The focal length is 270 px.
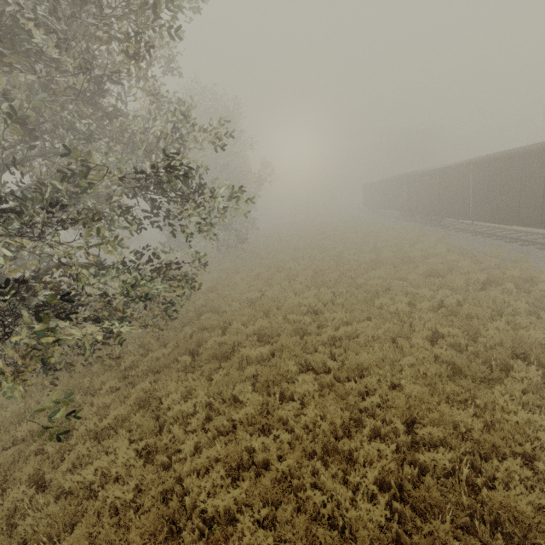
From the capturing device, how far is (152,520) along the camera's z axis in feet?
13.7

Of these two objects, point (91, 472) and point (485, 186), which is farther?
point (485, 186)

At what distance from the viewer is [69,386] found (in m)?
8.37

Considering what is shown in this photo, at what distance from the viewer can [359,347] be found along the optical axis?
25.9ft

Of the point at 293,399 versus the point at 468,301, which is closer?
the point at 293,399

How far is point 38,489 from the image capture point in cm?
572

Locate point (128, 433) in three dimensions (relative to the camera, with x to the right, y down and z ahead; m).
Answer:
(-3.38, 3.78, 6.38)

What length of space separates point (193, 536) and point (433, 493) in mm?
3620

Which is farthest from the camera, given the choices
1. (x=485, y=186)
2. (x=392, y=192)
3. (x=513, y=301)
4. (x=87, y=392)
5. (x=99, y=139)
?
(x=392, y=192)

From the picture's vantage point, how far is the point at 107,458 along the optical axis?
5.40 metres

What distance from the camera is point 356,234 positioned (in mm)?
28016

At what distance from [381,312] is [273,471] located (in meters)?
6.98

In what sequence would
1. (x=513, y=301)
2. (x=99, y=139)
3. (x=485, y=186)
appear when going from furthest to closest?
(x=485, y=186) > (x=513, y=301) > (x=99, y=139)

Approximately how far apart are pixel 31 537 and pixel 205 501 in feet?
8.76

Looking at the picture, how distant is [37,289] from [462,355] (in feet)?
33.1

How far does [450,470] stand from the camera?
173 inches

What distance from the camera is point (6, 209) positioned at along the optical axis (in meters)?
4.84

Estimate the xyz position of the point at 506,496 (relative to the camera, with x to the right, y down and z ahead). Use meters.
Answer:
(3.37, 3.23, 3.93)

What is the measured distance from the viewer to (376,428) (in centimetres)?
568

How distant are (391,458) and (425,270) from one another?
1165cm

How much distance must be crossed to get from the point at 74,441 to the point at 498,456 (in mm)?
8389

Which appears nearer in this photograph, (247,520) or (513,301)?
(247,520)
